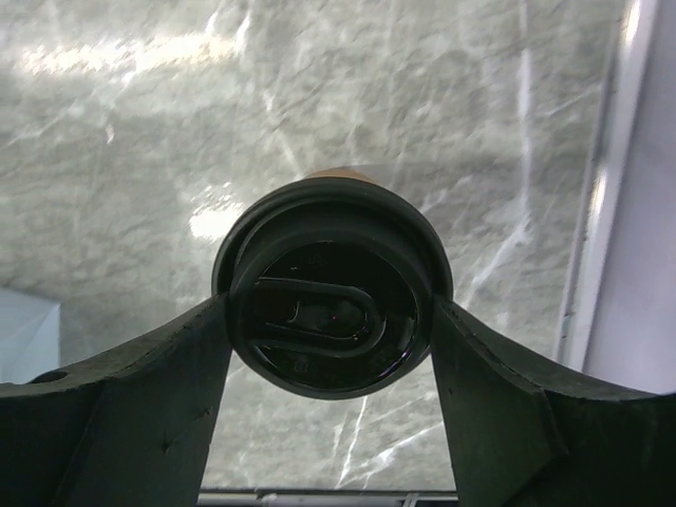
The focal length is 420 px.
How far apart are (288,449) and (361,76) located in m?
0.267

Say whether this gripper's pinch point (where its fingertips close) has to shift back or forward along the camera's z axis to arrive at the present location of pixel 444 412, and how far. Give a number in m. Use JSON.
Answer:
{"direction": "back", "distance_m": 0.022}

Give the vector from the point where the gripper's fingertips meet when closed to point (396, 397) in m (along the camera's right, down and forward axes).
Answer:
(0.041, 0.084, 0.142)

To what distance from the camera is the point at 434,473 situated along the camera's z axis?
31.9 centimetres

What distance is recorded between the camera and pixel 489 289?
0.255 m

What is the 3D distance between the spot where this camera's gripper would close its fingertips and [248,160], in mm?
116

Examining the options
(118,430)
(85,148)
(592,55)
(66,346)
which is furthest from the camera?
(66,346)

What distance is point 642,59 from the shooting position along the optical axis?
0.689ft

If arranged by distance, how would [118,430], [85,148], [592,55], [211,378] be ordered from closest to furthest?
[118,430] → [211,378] → [592,55] → [85,148]

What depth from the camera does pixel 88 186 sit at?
24.0 cm

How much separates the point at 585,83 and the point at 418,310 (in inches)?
6.26

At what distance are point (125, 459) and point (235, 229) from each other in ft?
0.255

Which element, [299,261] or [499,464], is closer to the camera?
[499,464]

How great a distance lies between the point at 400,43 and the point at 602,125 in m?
0.114

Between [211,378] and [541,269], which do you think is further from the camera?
[541,269]

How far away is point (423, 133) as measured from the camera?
220mm

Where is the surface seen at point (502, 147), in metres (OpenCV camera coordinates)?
(0.083, -0.055, 0.221)

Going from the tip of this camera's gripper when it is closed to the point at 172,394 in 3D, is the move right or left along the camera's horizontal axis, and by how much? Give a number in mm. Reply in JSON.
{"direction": "left", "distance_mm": 35}

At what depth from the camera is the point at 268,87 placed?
214 millimetres

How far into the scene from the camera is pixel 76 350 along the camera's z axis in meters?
0.287

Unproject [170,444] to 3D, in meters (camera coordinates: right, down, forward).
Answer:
(-0.041, 0.045, 0.095)

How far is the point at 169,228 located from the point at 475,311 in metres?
0.194

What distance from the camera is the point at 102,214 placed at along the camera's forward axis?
246mm

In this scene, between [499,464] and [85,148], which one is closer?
[499,464]

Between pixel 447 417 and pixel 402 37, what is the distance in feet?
0.569

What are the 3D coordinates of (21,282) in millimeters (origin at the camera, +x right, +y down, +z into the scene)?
(-211, 20, 268)

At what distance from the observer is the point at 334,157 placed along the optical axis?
0.227 meters
